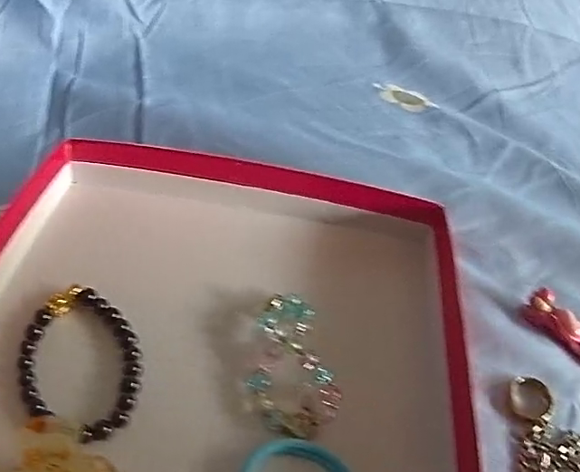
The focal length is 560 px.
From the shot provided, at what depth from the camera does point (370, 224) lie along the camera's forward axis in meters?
0.301

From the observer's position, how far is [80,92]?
37.3 centimetres

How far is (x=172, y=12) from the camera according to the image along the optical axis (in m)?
0.422

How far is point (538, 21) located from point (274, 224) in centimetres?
37.9

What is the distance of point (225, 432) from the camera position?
0.200 meters

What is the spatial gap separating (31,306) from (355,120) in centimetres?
24.3

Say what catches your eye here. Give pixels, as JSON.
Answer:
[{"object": "crystal bracelet", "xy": [289, 359]}, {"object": "dark bead bracelet", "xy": [80, 363]}]

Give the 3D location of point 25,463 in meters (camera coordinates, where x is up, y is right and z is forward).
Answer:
(-0.068, -0.088, 0.156)

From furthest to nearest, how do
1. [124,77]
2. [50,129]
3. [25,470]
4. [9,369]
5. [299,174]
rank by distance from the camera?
[124,77]
[50,129]
[299,174]
[9,369]
[25,470]

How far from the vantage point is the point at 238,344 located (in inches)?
9.20

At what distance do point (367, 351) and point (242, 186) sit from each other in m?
0.114

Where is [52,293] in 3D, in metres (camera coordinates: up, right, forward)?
(-0.022, -0.109, 0.240)

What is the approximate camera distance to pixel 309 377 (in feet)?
0.731

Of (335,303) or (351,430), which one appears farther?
(335,303)

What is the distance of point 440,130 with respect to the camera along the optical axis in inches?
15.31

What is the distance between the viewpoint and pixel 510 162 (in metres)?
0.373

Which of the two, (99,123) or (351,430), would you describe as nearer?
(351,430)

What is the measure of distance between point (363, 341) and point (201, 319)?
0.238 feet
